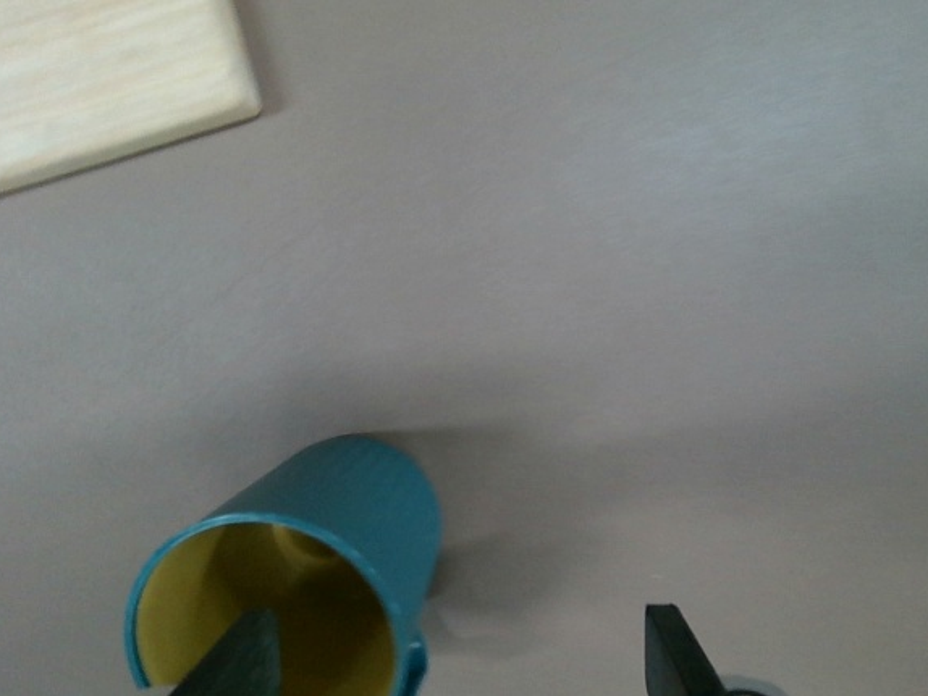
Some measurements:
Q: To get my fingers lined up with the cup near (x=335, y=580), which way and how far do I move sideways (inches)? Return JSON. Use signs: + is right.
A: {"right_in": -2.3}
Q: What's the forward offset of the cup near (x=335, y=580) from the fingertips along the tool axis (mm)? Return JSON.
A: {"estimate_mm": 92}
